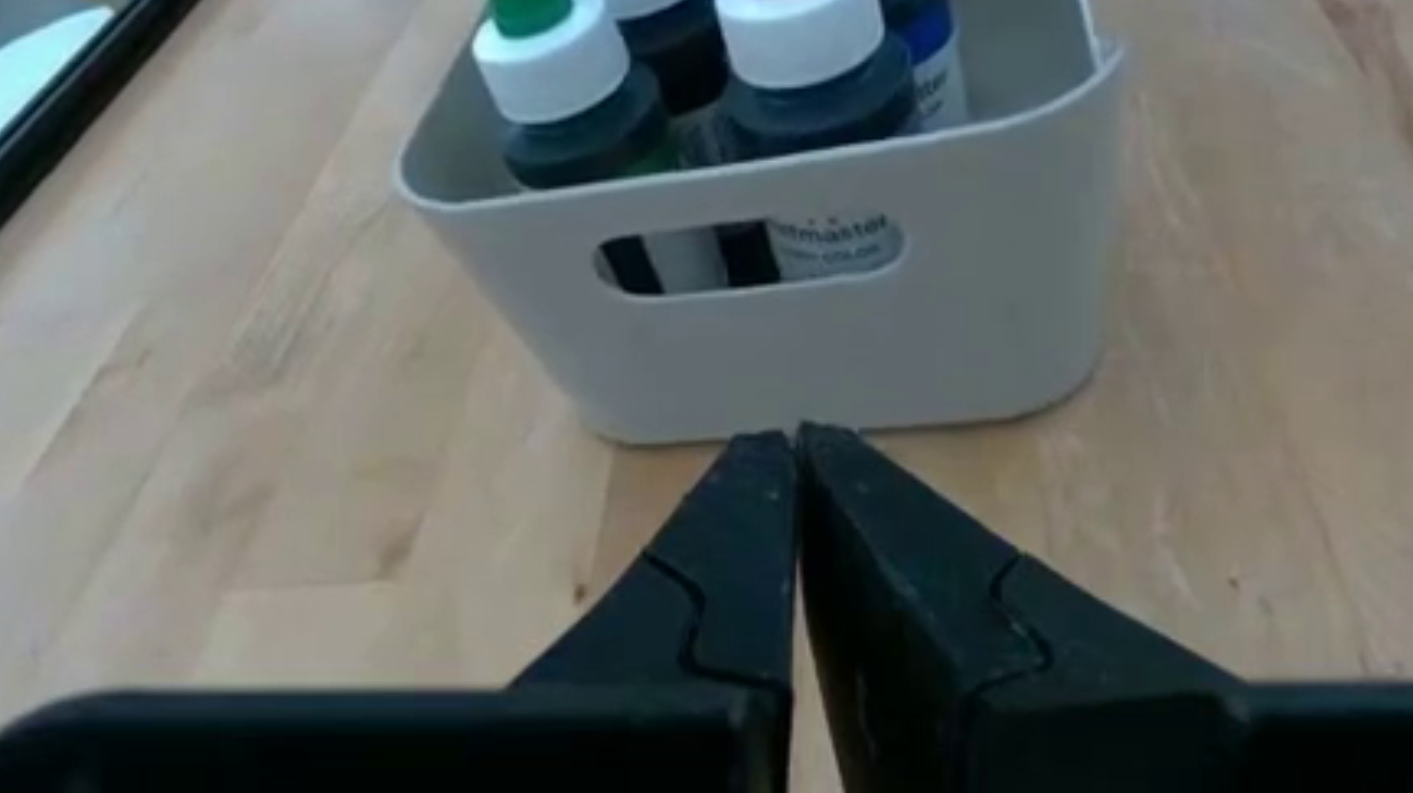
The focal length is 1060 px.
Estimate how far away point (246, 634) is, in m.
0.244
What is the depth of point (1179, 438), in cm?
20.9
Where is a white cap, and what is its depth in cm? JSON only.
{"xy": [556, 73], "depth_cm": 19.4}
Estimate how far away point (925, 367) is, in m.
0.218
